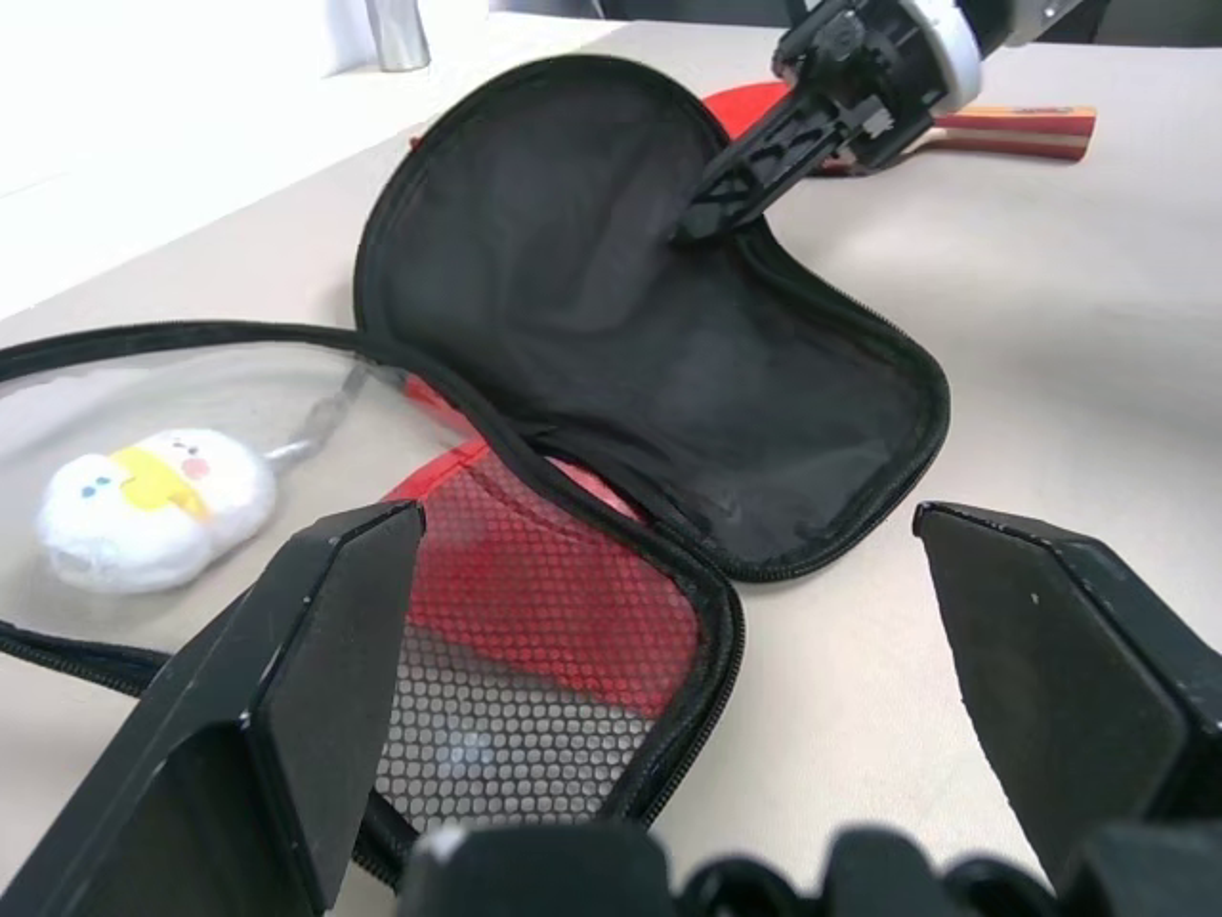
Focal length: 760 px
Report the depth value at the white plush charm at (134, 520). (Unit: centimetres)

Roughly 22.6 centimetres from the viewpoint.

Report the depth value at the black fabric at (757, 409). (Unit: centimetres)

Roughly 28.4 centimetres from the viewpoint.

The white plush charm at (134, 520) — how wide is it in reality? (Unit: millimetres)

Roughly 48 millimetres.

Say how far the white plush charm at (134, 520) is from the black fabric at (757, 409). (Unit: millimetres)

Just about 210 millimetres.

